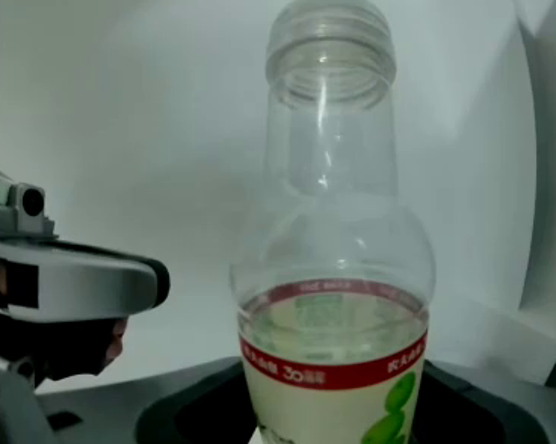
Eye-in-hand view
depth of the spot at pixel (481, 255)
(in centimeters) 30.3 cm
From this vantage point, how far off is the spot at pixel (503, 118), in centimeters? 21.0 cm
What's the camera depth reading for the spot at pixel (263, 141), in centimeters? 26.5 cm
